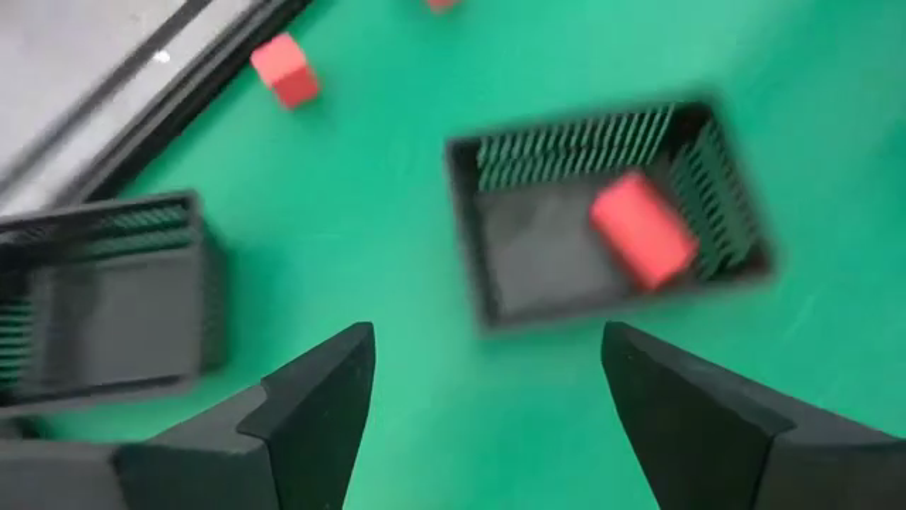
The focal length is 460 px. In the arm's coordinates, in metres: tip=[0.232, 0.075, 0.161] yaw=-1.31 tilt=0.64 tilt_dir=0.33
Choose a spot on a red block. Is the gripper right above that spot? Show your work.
Red block: at (637, 220)
Spot straight below the gripper: (492, 374)
Gap right in the image ≈ 0.090 m
Gap up in the image ≈ 0.089 m
Image right, in the arm's axes = (cos(yaw), sin(yaw)) = (cos(-1.31), sin(-1.31)) = (0.258, -0.966)
Image up, in the arm's axes = (-sin(yaw), cos(yaw)) = (0.966, 0.258)
Move = gap right · image right + gap up · image up = 0.090 · (0.258, -0.966) + 0.089 · (0.966, 0.258) = (0.109, -0.064) m
New position = tip + move = (0.232, 0.075) + (0.109, -0.064) = (0.341, 0.011) m
Distance to move = √(0.109² + (-0.064)²) = 0.126 m
Lined up (within 0.02 m)? 0.126 ≥ 0.02, so no
